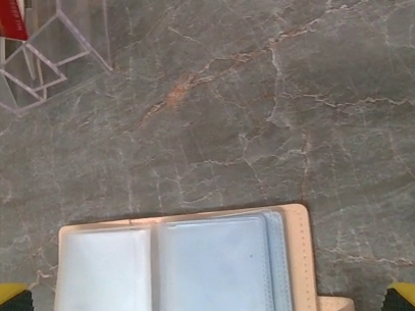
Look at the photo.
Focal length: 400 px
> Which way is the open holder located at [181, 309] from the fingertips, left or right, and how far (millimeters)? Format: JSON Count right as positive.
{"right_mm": -12}
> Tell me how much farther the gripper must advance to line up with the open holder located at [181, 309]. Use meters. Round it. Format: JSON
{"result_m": 0.08}
